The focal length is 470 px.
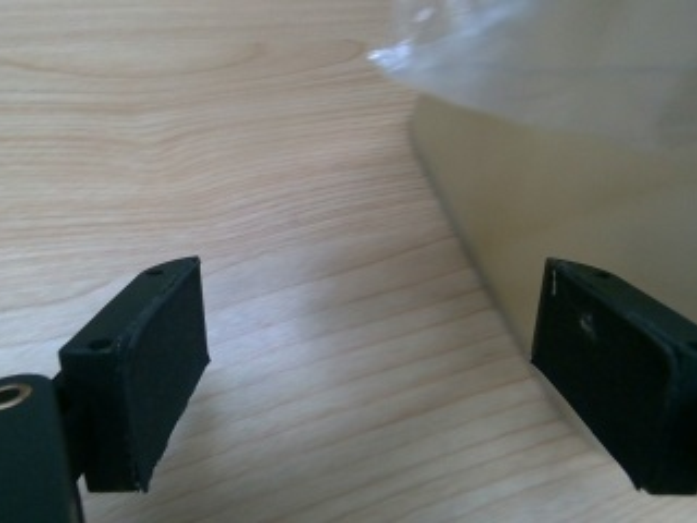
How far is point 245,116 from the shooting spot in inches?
6.40

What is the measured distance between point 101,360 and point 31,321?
0.223ft

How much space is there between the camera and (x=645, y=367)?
7.0 centimetres

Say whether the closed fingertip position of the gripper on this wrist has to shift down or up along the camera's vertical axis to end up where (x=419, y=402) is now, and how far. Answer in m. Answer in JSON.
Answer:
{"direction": "down", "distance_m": 0.030}

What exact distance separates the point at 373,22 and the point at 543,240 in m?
0.14

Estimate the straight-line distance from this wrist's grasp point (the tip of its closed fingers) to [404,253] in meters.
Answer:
0.04

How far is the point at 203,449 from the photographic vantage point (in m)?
0.11

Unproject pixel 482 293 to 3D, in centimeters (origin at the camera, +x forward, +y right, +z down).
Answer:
(14.7, 4.1, 1.0)

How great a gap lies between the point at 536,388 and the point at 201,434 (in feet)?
0.30

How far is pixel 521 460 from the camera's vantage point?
122 mm

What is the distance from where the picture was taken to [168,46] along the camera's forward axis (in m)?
0.17

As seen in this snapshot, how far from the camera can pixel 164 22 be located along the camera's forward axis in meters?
0.18

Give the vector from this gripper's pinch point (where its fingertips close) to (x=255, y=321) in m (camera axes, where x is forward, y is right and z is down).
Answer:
(0.013, -0.029, 0.010)

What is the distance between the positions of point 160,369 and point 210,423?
0.04 m

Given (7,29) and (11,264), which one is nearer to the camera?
(11,264)

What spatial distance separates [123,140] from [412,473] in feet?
0.42

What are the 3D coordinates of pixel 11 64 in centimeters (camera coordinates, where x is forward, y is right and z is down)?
(15.1, -11.4, -6.7)

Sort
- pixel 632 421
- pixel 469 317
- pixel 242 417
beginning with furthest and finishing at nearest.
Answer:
pixel 469 317
pixel 242 417
pixel 632 421

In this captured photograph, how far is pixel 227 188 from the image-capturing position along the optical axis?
0.15 metres

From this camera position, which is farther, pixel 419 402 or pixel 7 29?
pixel 7 29

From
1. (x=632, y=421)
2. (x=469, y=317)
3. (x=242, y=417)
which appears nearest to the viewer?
(x=632, y=421)

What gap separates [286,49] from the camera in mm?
186

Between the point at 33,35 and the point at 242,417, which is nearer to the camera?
the point at 242,417

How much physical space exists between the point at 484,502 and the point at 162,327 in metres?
0.09

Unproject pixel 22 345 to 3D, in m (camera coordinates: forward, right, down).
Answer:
(0.109, -0.079, 0.020)

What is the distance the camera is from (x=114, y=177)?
0.453 feet

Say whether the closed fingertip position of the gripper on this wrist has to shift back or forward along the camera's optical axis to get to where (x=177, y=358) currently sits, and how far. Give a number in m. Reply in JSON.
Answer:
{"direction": "back", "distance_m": 0.031}
